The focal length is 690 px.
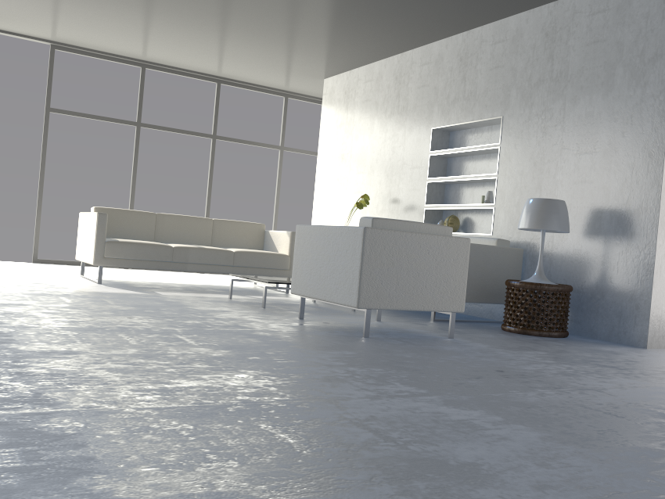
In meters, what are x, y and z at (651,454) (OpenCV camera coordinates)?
(0.83, 0.54, 1.81)

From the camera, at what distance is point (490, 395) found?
7.94 ft

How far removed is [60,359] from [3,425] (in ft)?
2.77

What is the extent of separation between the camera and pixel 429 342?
3783 millimetres

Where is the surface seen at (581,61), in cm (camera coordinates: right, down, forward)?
(181, -137, 506)

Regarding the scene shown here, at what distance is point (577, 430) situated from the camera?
2.01 metres

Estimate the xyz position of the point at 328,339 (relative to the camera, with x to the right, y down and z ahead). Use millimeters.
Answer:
(-18, 458, 3513)

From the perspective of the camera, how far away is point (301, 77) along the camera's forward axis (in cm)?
842

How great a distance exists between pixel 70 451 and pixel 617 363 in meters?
2.96

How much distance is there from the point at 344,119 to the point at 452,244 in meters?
4.25

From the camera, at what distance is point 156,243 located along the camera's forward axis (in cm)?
597

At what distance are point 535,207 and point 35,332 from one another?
3.24 meters

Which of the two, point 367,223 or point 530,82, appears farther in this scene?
point 530,82

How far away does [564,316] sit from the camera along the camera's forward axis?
4.64 meters

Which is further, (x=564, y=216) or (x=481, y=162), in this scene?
(x=481, y=162)

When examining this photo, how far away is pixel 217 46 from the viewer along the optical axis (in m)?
7.41

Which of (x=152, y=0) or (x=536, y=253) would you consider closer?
(x=536, y=253)

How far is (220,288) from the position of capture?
21.3ft

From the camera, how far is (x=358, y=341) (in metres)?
3.55

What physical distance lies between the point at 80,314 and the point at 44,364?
1.41 meters

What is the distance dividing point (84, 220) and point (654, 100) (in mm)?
4629

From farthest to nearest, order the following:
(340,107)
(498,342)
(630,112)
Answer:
(340,107) > (630,112) > (498,342)

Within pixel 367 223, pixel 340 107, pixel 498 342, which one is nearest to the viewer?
pixel 367 223
